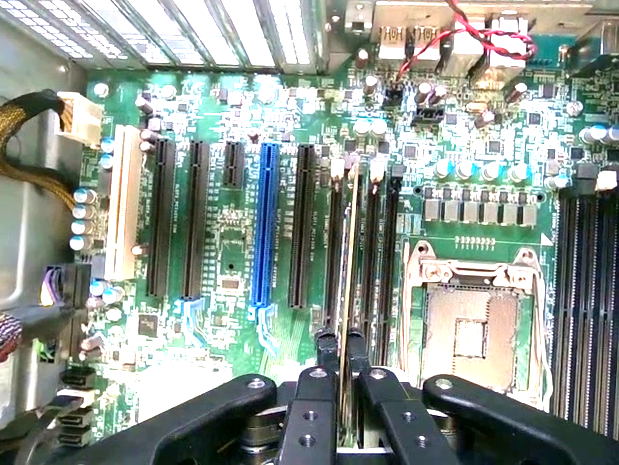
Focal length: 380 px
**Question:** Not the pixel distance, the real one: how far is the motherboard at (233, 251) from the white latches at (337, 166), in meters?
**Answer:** 0.077

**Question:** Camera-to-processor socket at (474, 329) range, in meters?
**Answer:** 0.206

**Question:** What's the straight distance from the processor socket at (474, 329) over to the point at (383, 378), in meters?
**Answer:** 0.118

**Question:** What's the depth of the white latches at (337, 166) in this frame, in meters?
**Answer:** 0.197

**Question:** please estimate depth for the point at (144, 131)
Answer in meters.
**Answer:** 0.212

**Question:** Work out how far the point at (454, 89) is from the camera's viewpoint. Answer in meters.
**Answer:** 0.212

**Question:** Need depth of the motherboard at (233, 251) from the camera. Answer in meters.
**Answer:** 0.219

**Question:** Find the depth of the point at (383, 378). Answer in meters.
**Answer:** 0.110

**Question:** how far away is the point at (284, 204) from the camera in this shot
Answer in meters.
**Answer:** 0.218

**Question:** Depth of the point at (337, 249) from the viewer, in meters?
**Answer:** 0.212

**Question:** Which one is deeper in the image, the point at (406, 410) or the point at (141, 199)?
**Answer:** point at (141, 199)

